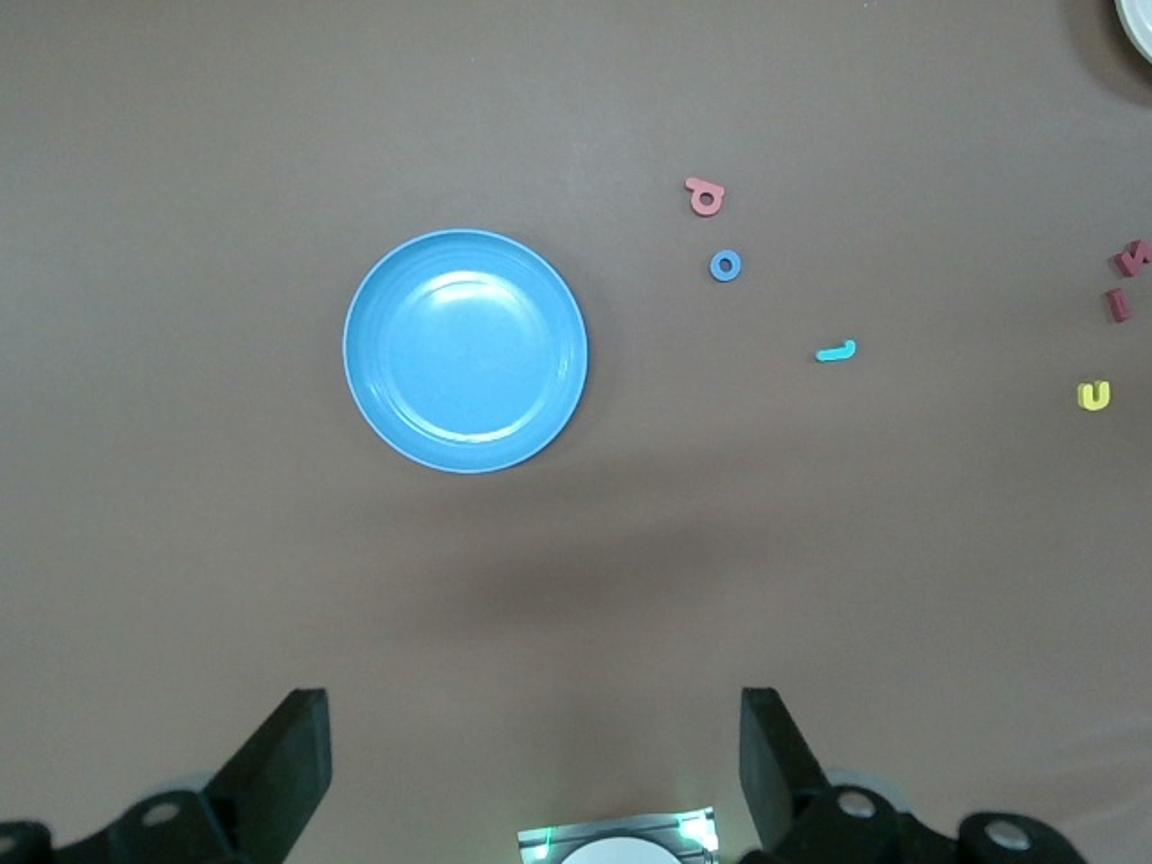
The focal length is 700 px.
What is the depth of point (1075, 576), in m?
0.636
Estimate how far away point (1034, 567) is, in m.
0.633
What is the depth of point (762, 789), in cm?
13.4
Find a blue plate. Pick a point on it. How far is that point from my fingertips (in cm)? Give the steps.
Where the fingertips would meet: pixel (537, 703), depth ≈ 16.4 cm
Blue plate: pixel (465, 351), depth ≈ 58.1 cm
Ahead = object depth − fingertip depth = 58.1 − 16.4 = 41.7 cm
Right of the fingertips ≈ -8.6 cm
Down from the fingertips ≈ -13.6 cm
Total distance = √(ahead² + right² + down²) = √(41.7² + (-8.6)² + (-13.6)²) = 44.7 cm
